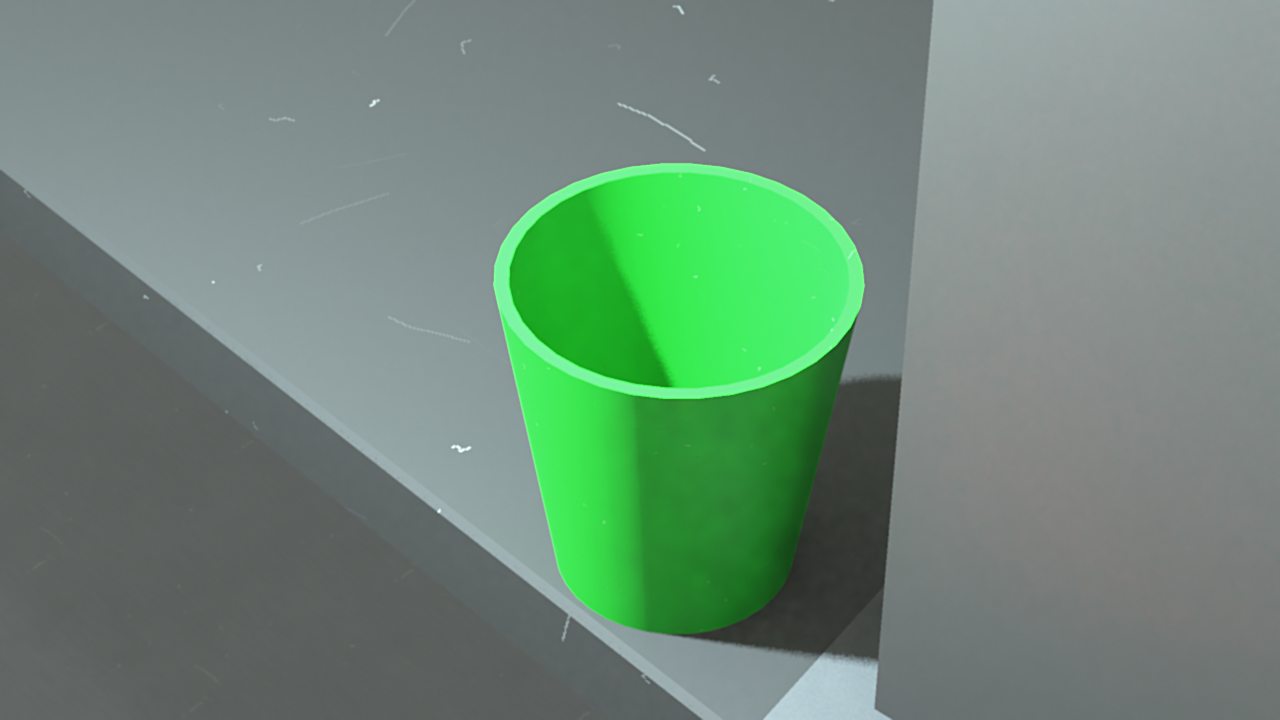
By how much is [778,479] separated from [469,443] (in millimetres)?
108

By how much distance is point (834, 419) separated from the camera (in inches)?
28.47

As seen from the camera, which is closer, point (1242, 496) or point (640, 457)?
point (1242, 496)

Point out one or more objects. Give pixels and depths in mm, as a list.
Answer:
- cup (677,313): 682 mm

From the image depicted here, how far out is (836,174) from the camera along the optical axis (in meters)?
0.799

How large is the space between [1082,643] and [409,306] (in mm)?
235

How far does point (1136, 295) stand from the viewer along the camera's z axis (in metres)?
0.529

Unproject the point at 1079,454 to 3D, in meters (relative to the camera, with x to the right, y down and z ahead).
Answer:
(0.085, 0.018, 0.561)

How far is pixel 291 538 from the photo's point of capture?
2.012 meters

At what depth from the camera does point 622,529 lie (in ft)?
2.103

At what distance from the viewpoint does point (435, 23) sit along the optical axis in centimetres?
85.3

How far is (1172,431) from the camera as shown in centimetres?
54.1

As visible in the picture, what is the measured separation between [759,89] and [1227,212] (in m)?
0.336

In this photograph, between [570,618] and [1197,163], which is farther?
[570,618]

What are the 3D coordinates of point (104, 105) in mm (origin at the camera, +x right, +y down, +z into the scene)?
(-152, -72, 822)

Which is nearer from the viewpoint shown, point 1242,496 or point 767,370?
point 1242,496

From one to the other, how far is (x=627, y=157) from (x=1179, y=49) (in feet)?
1.070

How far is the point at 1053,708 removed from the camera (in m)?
0.606
